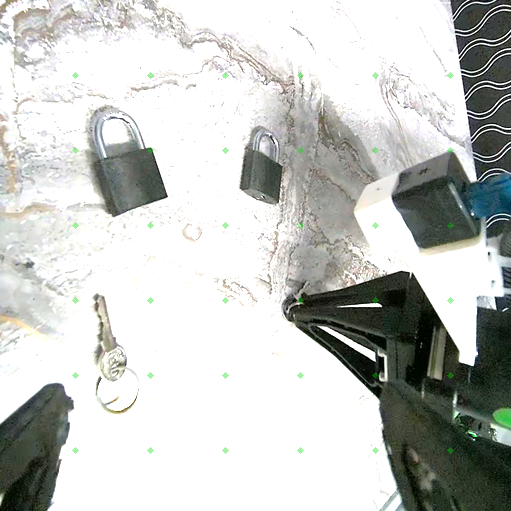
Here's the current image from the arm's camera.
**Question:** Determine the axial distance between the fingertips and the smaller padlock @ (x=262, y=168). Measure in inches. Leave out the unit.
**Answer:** 6.5

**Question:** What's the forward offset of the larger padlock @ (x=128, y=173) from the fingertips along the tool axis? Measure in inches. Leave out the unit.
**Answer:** 4.0

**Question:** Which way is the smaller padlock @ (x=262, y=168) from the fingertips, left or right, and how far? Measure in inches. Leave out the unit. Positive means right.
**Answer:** 1.1

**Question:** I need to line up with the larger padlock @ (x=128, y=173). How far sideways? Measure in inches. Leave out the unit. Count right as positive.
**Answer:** -2.0

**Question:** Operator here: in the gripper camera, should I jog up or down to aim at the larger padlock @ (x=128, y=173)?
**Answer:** up

